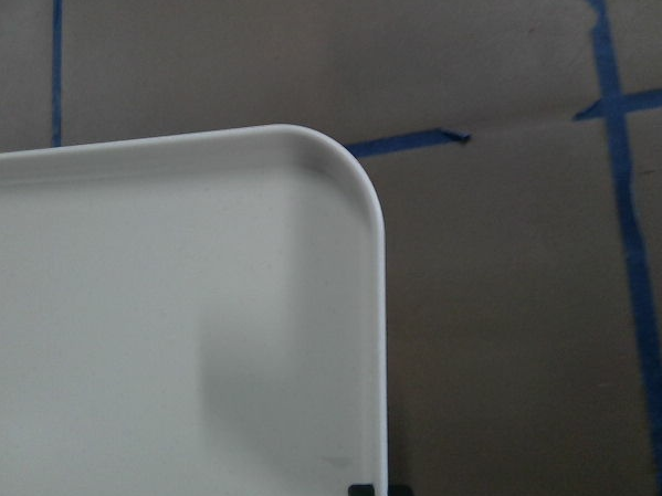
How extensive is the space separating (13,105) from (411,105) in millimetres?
355

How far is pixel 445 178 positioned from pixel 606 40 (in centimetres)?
11.0

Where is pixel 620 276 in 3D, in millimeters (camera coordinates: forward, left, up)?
(257, -146, -15)

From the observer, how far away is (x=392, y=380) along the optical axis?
29.4 centimetres

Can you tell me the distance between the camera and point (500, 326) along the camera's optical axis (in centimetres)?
27.6

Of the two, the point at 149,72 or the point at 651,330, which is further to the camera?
the point at 149,72

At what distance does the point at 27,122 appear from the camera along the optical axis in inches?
17.16

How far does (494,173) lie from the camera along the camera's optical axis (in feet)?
0.94

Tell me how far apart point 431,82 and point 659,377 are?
19.9 centimetres

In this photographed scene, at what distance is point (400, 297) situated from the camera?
0.975 ft

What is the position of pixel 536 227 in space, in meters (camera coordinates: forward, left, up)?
(0.274, -0.111, 0.011)

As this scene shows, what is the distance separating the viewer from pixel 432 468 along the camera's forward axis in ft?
0.92

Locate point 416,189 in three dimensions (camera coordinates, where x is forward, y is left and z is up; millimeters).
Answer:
(301, -50, 35)

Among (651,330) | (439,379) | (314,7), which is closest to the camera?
(651,330)

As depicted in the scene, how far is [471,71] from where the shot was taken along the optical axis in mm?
296

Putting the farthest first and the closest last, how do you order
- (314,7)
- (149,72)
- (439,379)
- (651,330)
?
(149,72) → (314,7) → (439,379) → (651,330)

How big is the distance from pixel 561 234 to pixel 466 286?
0.06 m

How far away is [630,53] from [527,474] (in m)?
0.23

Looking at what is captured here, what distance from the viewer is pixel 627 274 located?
25.5 centimetres

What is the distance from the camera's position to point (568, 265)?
0.873 ft

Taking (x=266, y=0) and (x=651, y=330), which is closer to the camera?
(x=651, y=330)

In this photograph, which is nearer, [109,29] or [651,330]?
[651,330]

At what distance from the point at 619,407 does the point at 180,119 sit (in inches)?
12.93
